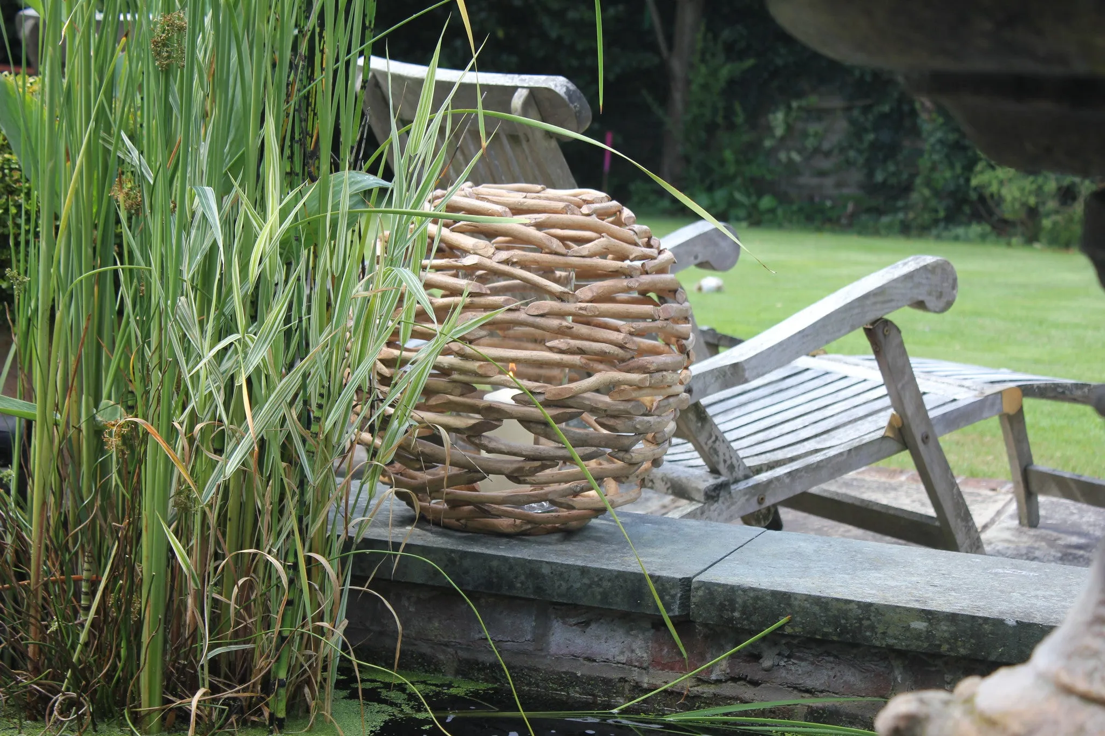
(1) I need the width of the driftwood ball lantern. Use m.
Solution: 0.42 m
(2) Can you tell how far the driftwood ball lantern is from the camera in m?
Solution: 1.96 m
